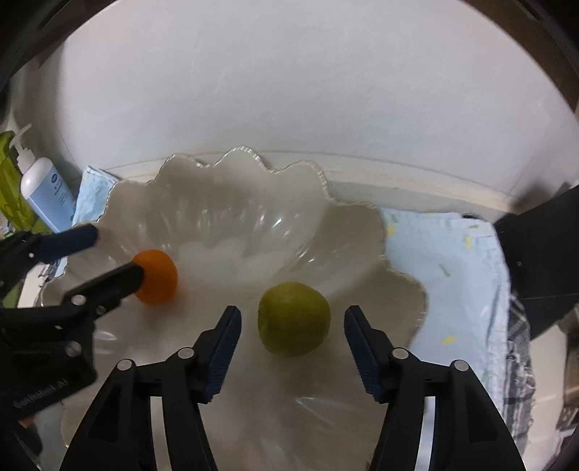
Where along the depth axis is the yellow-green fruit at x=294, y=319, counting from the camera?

99 millimeters

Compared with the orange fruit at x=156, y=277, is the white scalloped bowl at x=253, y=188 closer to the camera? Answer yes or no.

No

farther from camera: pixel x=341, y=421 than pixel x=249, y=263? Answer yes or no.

No

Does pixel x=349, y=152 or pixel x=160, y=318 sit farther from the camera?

Pixel x=349, y=152

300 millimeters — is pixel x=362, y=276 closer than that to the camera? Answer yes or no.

Yes

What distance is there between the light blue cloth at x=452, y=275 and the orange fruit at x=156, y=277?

264 millimeters

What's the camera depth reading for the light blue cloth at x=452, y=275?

181 millimeters

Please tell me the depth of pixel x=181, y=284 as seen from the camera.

175 millimeters

